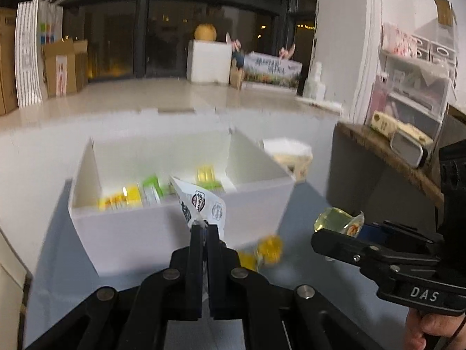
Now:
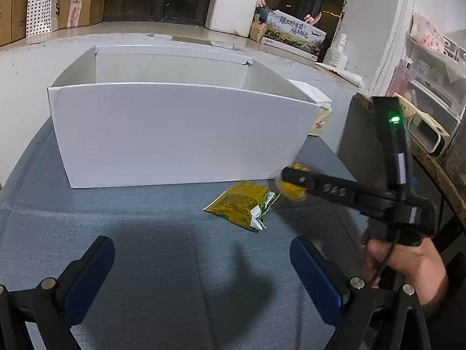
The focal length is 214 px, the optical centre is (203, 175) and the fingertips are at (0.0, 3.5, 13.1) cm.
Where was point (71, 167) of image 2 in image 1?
[97, 262]
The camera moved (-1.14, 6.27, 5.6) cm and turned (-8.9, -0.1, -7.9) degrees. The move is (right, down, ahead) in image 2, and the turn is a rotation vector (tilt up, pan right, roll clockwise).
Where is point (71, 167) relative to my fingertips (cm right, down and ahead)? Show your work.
Match in image 1: (97, 262)
Lens distortion: too large to triangulate
Estimated depth ≈ 19.0 cm
Right of the camera ≈ -13.6 cm
Down from the camera ≈ -0.9 cm
Offset = (right, down, depth) - fingertips = (-13.6, -0.9, 19.0) - (0.0, 3.5, 13.1) = (-13.6, -4.4, 5.9) cm
Between the fingers? no
